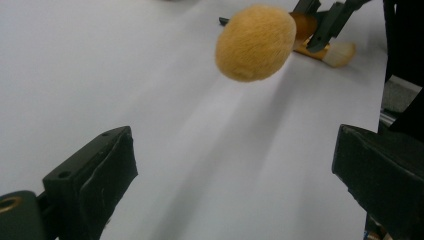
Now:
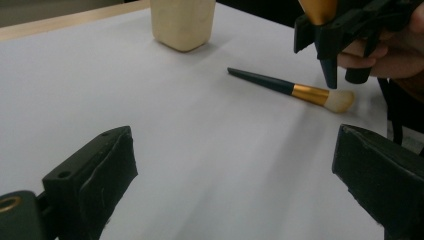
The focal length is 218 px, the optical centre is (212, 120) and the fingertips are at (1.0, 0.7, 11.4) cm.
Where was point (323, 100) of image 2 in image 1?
[322, 54]
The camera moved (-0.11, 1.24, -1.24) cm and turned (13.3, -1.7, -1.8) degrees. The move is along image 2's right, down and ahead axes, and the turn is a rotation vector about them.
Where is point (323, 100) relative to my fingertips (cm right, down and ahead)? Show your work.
In image 1: (322, 54)
Lens distortion: small
With the camera's turn undone = (322, 54) rotated by (-13.3, 1.7, 1.8) degrees = (327, 109)
Shift in y = 109 - 100 = 9 px, too small to triangulate
Depth ≈ 29.4 cm
Right of the camera = (x - centre x) · depth / focal length = (323 - 212) · 29.4 / 218 = 15.0 cm
Down from the camera = (y - centre y) · depth / focal length = (100 - 120) · 29.4 / 218 = -2.7 cm
Offset = (right, down, depth) - fingertips = (15.0, -2.7, 29.4) - (1.0, 0.7, 11.4) = (14.0, -3.4, 18.0) cm
Would the fingertips close on that exact spot? no
